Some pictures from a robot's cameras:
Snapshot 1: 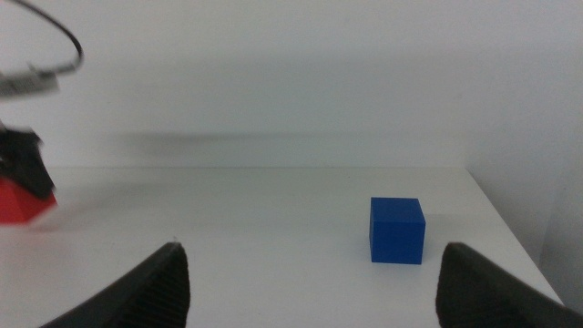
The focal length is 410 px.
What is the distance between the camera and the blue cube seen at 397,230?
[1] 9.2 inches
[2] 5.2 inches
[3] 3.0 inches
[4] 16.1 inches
[4] 16.1 inches
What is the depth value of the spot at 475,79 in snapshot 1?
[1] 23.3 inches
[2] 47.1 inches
[1] 23.3 inches
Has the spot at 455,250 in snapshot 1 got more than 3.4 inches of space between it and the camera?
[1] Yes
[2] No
[1] Yes
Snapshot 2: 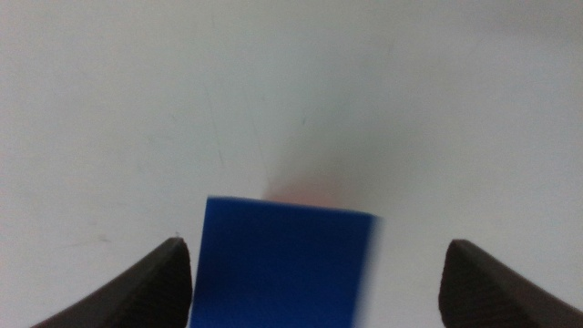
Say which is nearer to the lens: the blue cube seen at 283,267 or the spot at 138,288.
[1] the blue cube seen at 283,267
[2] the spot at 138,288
[2] the spot at 138,288
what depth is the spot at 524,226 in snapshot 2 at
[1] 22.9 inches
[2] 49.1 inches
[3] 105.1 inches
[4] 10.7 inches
[4] 10.7 inches
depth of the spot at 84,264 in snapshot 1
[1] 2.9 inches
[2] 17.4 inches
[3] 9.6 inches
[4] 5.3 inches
[2] 17.4 inches
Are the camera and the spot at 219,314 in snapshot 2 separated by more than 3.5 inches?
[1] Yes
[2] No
[1] Yes
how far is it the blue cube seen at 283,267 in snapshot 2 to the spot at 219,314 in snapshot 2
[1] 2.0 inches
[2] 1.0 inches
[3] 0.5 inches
[2] 1.0 inches
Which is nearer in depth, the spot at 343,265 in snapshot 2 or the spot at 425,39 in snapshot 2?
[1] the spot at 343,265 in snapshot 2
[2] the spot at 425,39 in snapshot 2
[1] the spot at 343,265 in snapshot 2
